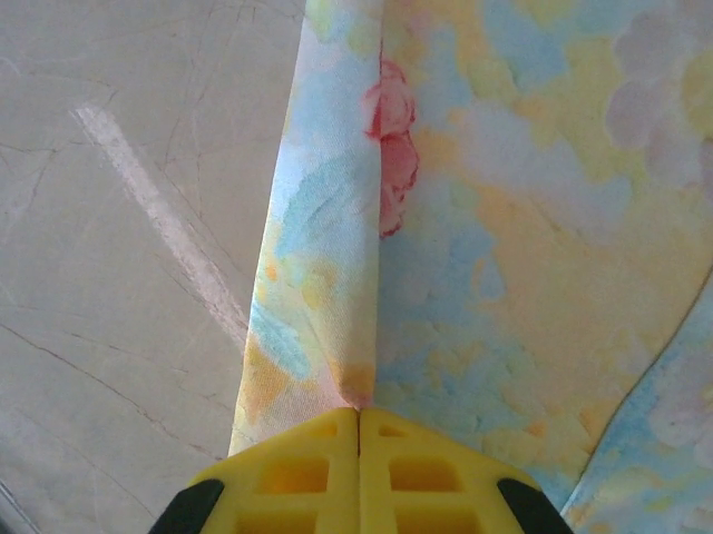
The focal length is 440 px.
Prompt: What is the distance between the camera and point 287,41? Tell me briefly.
Response: Looks like 10.1 centimetres.

Prompt: Camera-to-point 591,284 range? Answer in a sentence.
Response: I'd estimate 11.1 centimetres.

Prompt: camera to point 175,231 longer than camera to point 345,516? Reply YES or NO.
Response: YES.

